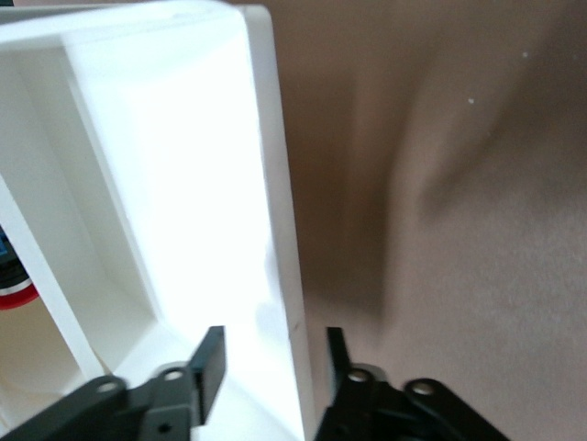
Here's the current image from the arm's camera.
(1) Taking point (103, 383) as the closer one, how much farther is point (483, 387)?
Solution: 0.104m.
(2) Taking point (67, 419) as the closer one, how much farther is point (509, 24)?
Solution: 0.047m.
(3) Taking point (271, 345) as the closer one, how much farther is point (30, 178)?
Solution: 0.077m.
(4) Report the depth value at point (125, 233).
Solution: 0.309m.
